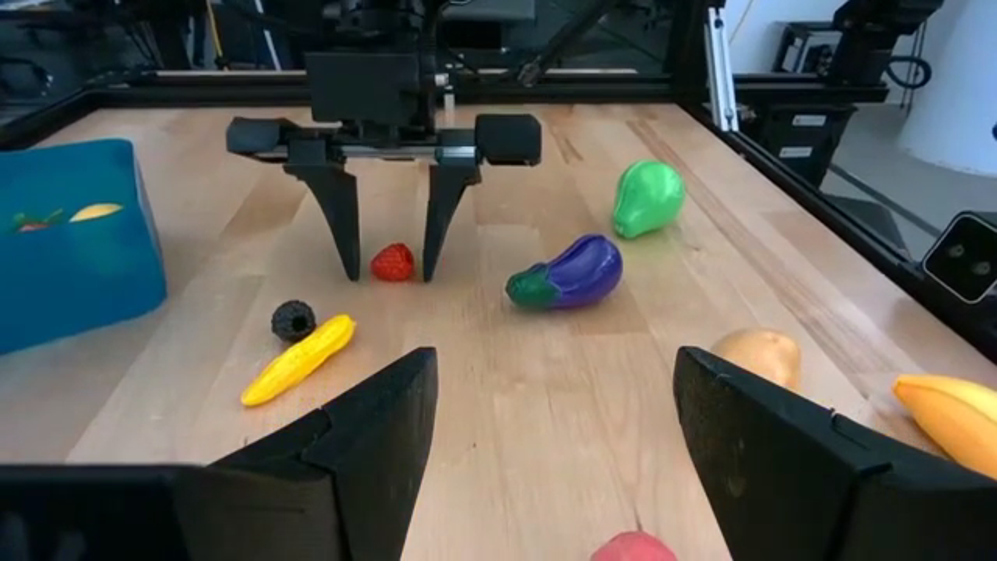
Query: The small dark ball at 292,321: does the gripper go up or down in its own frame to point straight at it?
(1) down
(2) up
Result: 1
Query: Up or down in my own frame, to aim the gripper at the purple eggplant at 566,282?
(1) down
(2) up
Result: 1
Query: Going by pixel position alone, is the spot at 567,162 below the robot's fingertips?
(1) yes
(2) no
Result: 2
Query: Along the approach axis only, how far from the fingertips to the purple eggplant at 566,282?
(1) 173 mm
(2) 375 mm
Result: 1
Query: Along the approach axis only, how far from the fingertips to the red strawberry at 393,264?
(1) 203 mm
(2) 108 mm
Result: 1
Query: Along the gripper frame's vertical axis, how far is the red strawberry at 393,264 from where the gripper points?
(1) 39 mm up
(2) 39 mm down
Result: 2
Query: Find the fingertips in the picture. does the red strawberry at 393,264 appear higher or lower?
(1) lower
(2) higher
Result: 2
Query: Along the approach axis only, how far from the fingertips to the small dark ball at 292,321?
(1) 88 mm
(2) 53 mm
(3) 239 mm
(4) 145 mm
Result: 4
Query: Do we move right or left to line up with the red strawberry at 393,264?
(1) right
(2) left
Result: 2
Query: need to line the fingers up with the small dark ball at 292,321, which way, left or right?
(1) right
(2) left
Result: 2
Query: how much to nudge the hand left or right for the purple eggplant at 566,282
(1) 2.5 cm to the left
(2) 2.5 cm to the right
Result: 2
